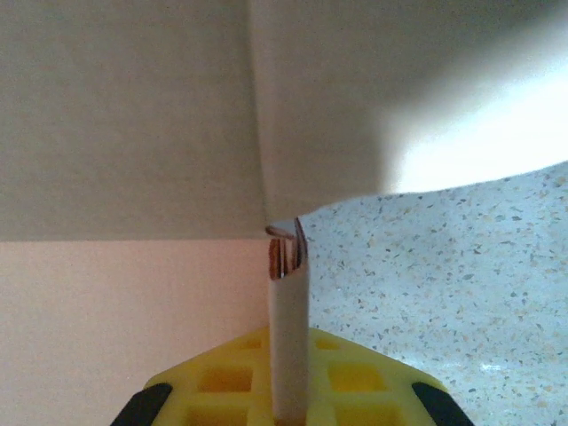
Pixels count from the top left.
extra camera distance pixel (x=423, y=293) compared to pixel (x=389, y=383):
111 millimeters.
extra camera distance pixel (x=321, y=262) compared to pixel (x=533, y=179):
36 millimeters.
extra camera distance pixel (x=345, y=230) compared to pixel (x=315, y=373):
115 millimeters.
